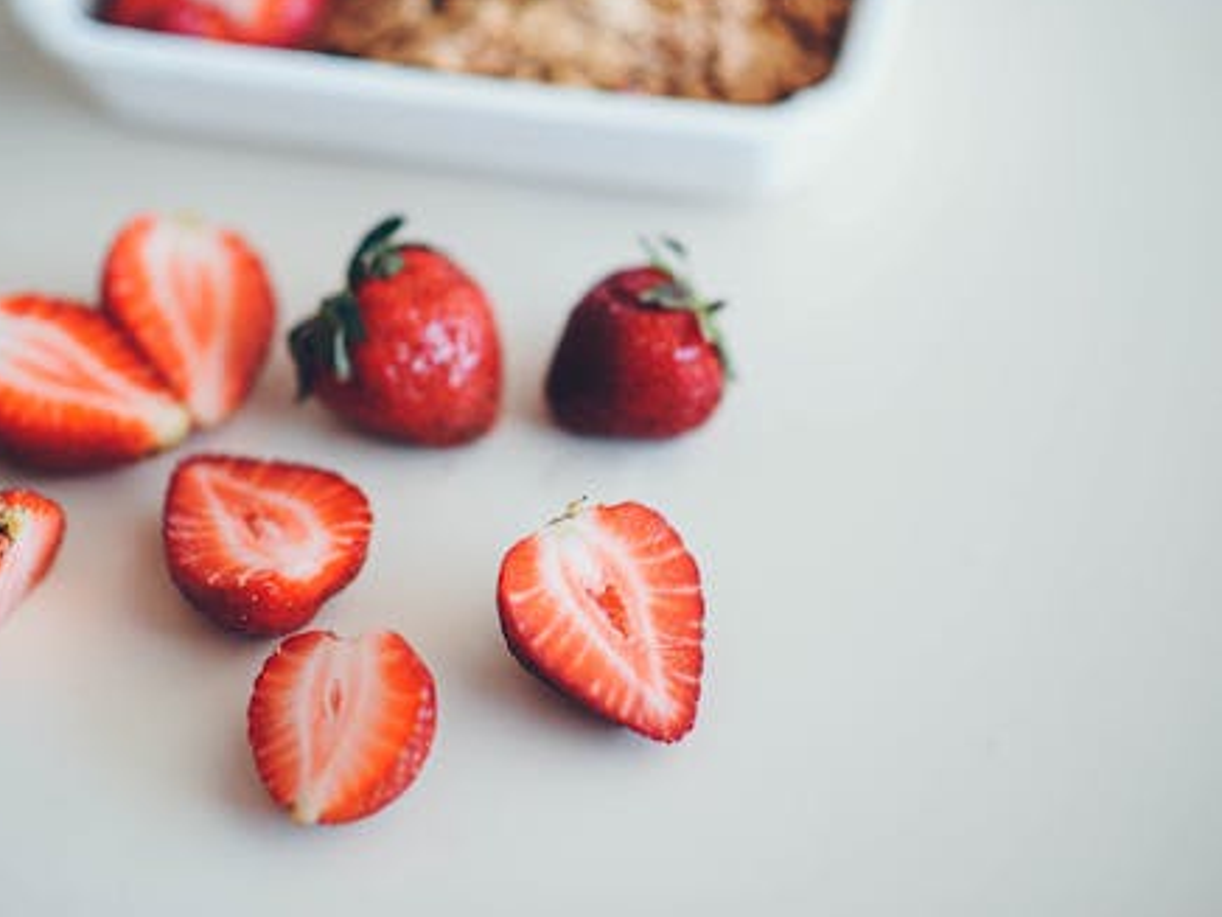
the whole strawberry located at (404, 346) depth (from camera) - 414 millimetres.
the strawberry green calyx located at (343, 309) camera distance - 412 millimetres.
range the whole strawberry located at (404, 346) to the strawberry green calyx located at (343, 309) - 11 millimetres.
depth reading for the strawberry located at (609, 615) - 387 millimetres.
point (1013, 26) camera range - 505 millimetres.
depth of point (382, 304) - 413 millimetres.
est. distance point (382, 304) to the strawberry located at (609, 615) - 62 millimetres.
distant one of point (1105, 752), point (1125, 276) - Point (1125, 276).
